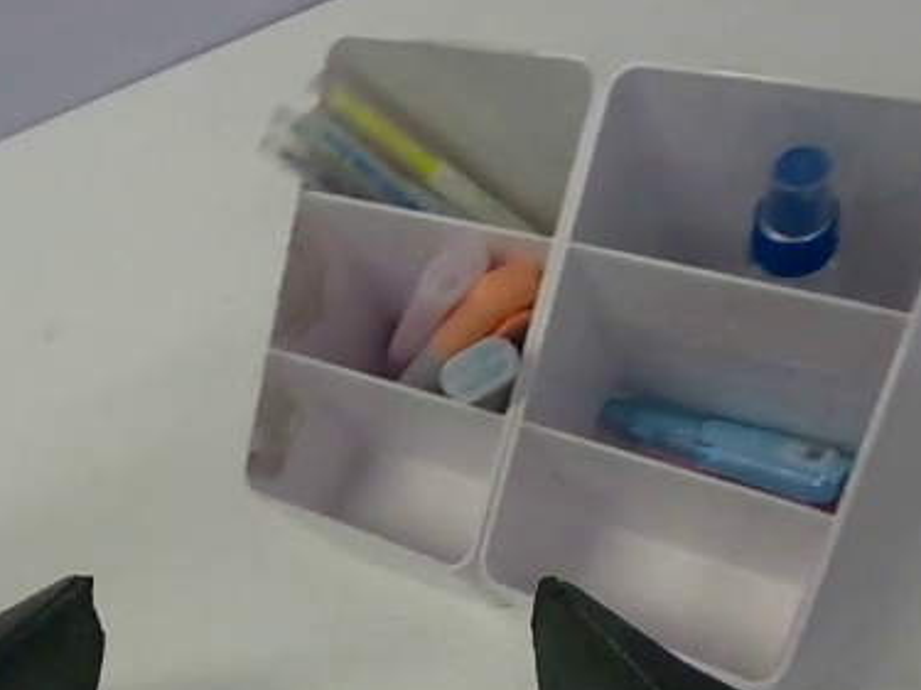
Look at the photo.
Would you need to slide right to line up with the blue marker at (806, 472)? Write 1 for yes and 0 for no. 1
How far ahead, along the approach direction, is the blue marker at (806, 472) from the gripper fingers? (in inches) 5.0in.
